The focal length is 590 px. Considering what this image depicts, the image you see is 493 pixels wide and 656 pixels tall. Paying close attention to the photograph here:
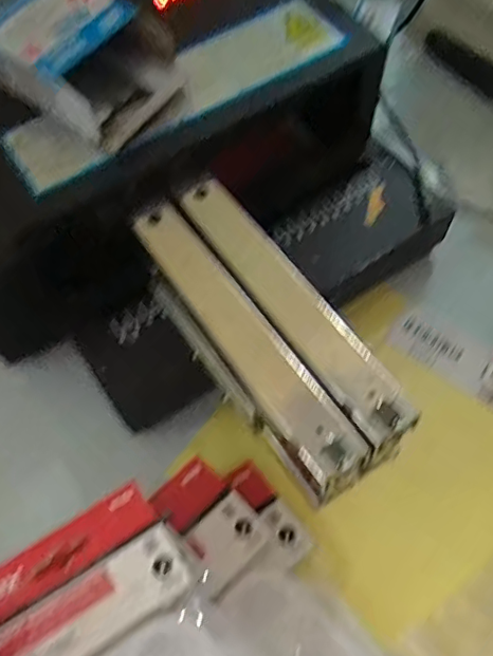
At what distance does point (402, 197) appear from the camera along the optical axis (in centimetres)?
40.1

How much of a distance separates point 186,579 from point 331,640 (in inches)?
3.41

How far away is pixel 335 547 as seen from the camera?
34.2 centimetres

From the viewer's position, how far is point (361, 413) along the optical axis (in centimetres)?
26.6

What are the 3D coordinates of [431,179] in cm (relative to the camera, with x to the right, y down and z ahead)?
(12.8, -10.3, 41.4)

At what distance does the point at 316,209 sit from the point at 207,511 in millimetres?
207

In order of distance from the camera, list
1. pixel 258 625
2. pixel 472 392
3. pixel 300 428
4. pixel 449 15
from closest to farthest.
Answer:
pixel 300 428, pixel 258 625, pixel 472 392, pixel 449 15

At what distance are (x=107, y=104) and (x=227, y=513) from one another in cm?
24.1

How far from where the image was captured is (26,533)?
351mm

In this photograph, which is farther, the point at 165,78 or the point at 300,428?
the point at 165,78

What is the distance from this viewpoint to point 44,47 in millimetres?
323

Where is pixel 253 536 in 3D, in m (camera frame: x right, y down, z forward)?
(0.004, 0.118, 0.333)

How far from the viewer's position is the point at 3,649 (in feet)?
0.898

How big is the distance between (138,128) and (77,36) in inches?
2.17

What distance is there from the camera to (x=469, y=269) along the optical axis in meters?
0.459

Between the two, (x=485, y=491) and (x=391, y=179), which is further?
(x=391, y=179)

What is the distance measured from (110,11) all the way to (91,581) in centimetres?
30.6

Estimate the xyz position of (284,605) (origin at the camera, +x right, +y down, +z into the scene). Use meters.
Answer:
(0.020, 0.150, 0.314)

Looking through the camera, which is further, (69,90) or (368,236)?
(368,236)

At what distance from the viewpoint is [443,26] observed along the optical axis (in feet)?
1.740

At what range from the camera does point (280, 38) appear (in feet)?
1.232

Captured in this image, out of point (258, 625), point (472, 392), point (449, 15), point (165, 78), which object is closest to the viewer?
point (258, 625)

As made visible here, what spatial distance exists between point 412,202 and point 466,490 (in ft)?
0.621
